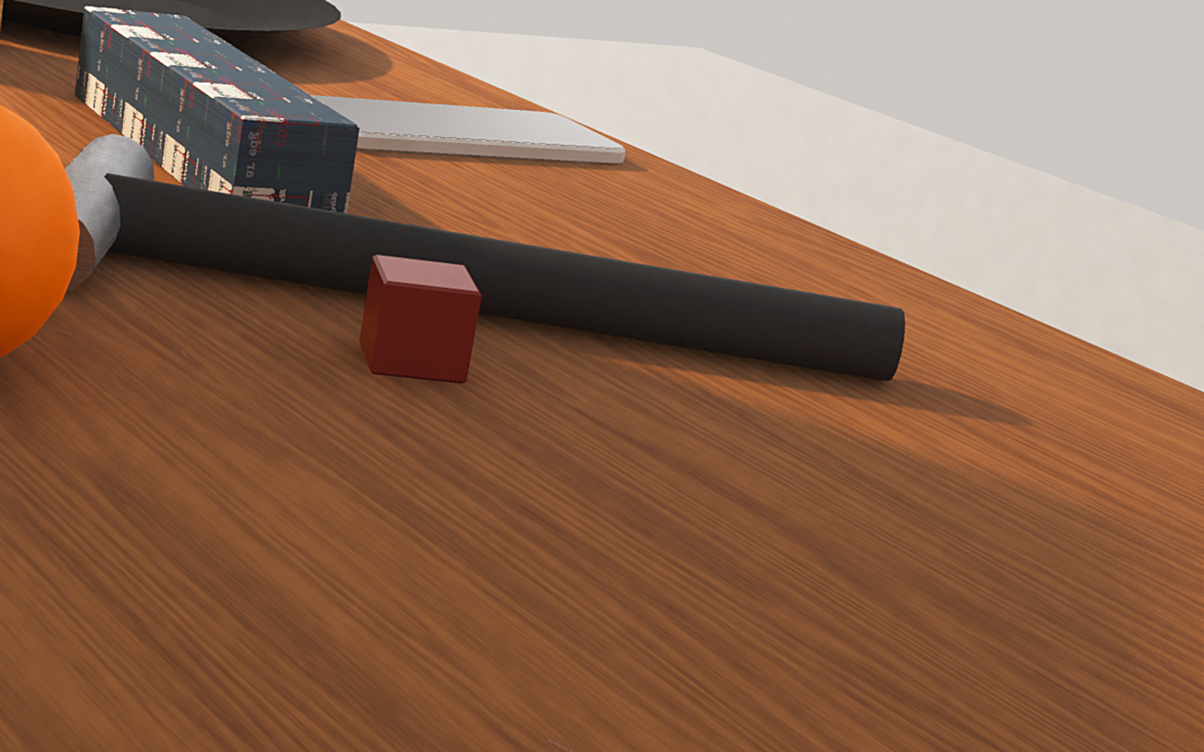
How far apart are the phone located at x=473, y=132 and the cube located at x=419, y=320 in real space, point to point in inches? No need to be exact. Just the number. 13
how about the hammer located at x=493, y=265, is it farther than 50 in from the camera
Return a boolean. False
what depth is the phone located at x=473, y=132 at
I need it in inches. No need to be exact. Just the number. 37
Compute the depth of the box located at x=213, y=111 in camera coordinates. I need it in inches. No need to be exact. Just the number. 30
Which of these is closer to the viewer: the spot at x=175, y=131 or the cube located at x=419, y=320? cube located at x=419, y=320
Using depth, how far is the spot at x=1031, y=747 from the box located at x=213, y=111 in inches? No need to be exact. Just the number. 17
